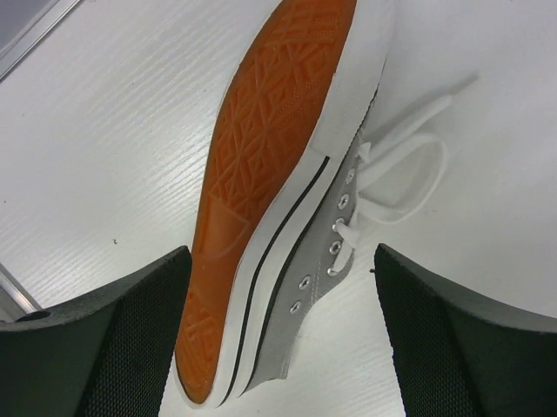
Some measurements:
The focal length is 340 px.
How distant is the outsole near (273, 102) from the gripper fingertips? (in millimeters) 67
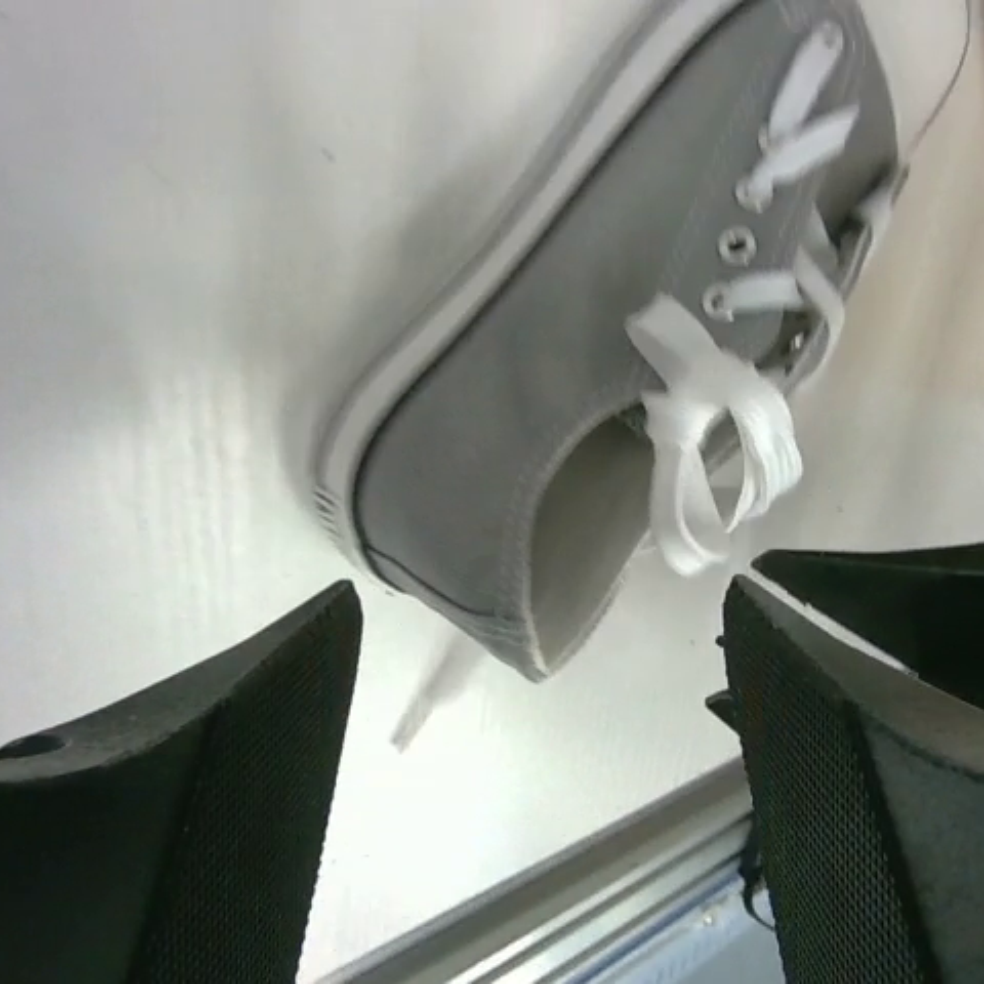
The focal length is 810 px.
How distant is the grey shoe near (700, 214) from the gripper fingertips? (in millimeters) 113
